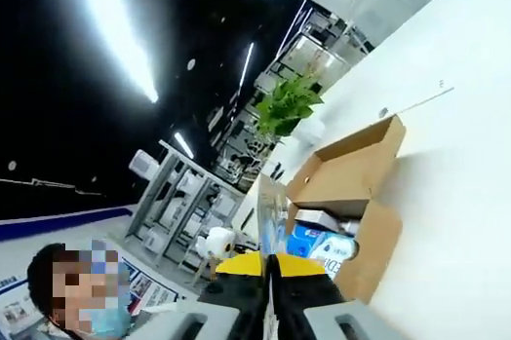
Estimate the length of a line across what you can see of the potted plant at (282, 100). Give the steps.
True size: about 16.2 cm
Opposite edges: (273, 90), (300, 120)
Apparent size = sqrt((300 - 273)^2 + (120 - 90)^2) = 40 px
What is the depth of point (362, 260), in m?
0.237
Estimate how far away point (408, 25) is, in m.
0.567
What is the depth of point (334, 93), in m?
1.182
